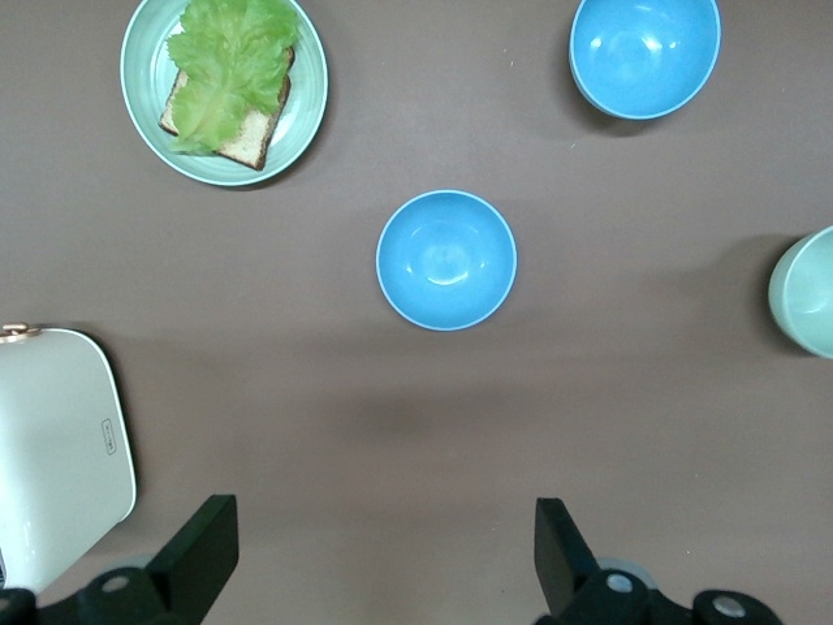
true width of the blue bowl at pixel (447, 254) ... 0.136 m.
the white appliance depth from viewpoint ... 0.461 m.
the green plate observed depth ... 0.497 m.
